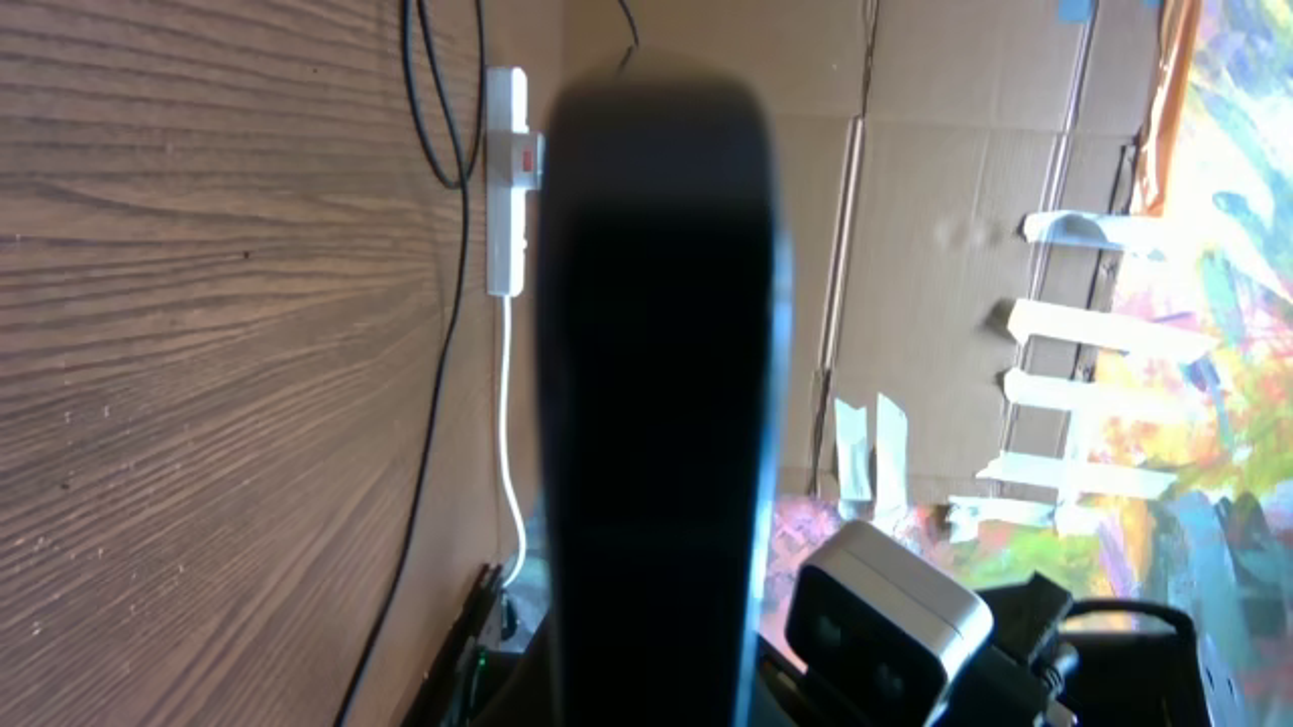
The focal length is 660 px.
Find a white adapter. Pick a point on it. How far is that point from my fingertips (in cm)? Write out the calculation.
Where the fingertips would meet: at (640, 598), depth ≈ 9.5 cm
White adapter: at (514, 144), depth ≈ 58.3 cm
Forward = object depth - fingertip depth = 58.3 - 9.5 = 48.8 cm
Right of the fingertips ≈ -11.8 cm
Down from the fingertips ≈ -23.1 cm
Straight-line distance = sqrt(forward^2 + right^2 + down^2) = sqrt(48.8^2 + (-11.8)^2 + (-23.1)^2) = 55.3 cm
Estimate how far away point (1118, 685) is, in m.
0.217
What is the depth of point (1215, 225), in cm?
101.8
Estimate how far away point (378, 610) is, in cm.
41.7
